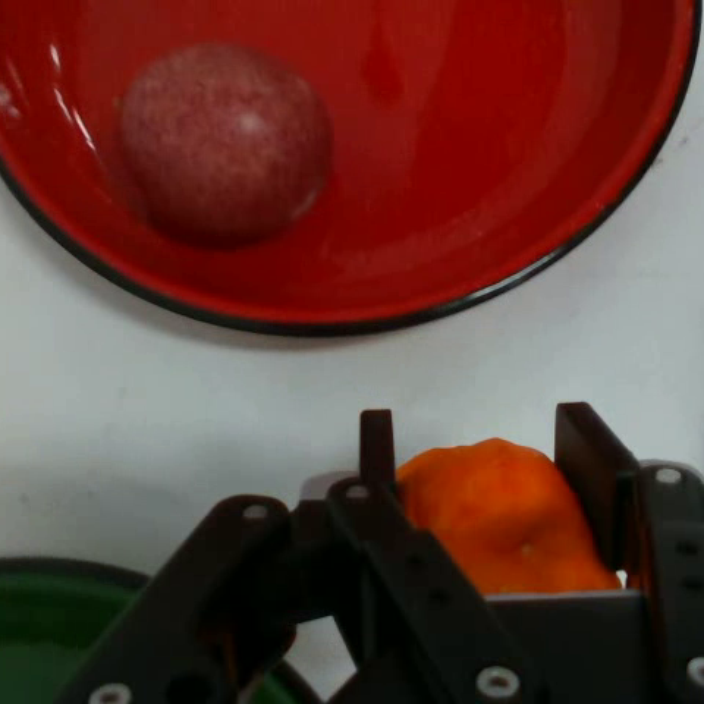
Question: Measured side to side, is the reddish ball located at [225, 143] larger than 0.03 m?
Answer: Yes.

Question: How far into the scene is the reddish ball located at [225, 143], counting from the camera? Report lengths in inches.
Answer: 9.8

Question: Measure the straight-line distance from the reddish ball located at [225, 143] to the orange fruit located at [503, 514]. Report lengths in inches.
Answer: 5.3

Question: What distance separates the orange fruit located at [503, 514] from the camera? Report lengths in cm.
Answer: 16.7

